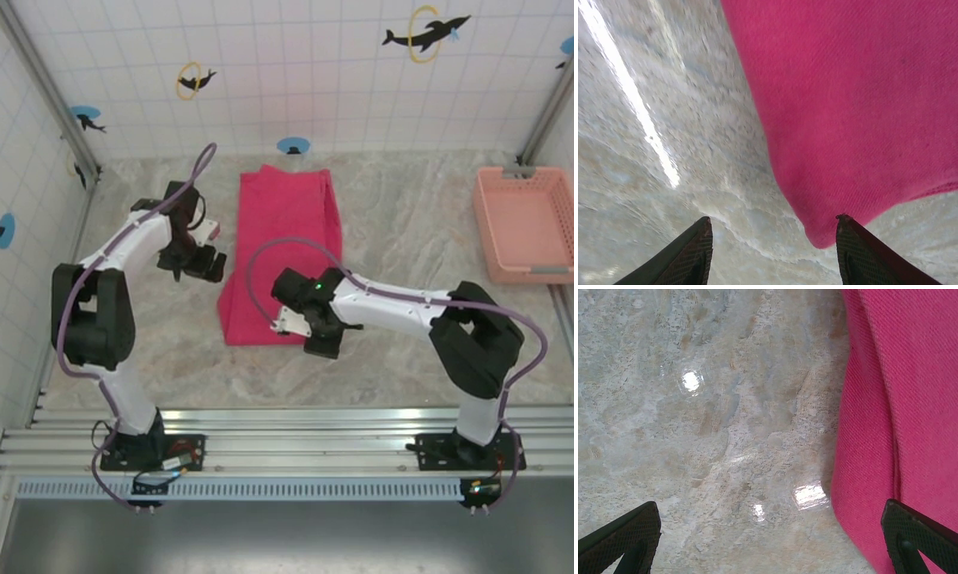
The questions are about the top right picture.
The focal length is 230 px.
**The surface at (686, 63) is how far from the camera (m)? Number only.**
0.098

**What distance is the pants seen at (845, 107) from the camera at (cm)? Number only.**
10.9

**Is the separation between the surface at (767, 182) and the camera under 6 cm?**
No.

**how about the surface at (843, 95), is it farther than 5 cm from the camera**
Yes.

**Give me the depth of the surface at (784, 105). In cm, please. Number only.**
10.5

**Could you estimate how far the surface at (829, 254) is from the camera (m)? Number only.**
0.157

